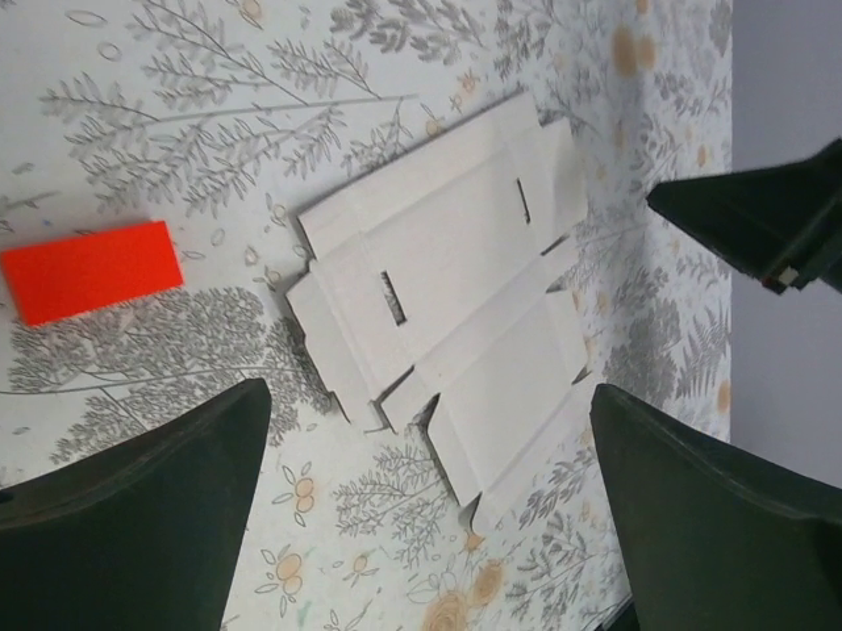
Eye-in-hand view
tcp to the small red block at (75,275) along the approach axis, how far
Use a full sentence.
Looking down the gripper's axis, the fingertips are behind the small red block at (75,275) by 4.6 cm.
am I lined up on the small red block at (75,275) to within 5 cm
No
